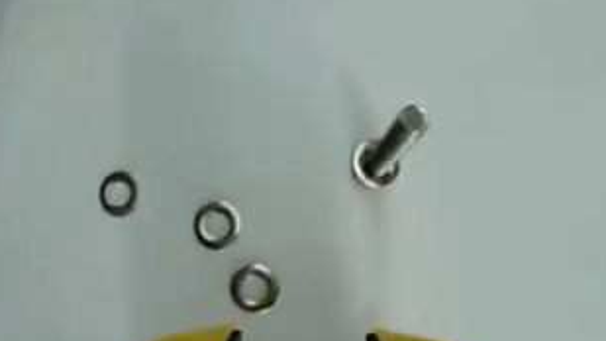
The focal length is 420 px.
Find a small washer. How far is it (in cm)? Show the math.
Pixel: (255, 273)
Edges: (232, 299), (276, 277)
Span in the image = sqrt((276 - 232)**2 + (299 - 277)**2) = 49 px
Physical span ~ 2.0 cm
Depth = focal length * physical span / span in the image = 420 * 2.0 / 49 = 17.1 cm
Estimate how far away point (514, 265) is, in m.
0.159
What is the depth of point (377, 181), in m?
0.167
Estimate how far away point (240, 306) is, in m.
0.156
